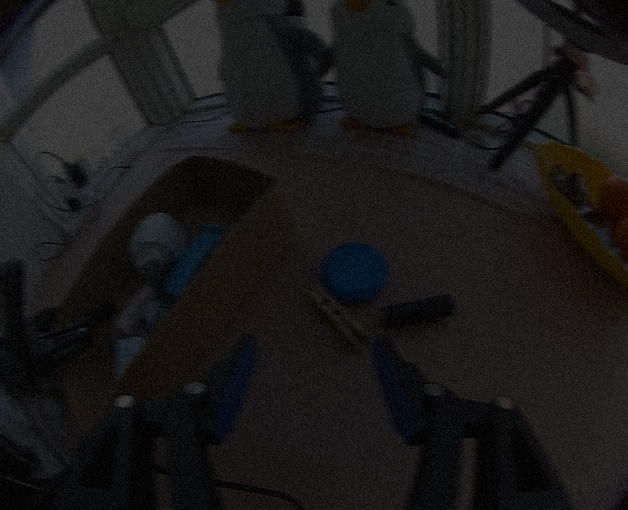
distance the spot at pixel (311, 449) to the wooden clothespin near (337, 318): 4 inches
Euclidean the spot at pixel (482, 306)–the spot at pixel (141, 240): 12 inches
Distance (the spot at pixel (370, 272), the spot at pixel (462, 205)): 5 inches
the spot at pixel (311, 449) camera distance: 5 inches
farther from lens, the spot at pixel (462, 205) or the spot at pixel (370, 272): The spot at pixel (462, 205)
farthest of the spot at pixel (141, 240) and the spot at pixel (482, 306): The spot at pixel (141, 240)
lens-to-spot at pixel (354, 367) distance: 6 inches
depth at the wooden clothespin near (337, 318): 7 inches
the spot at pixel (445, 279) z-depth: 7 inches
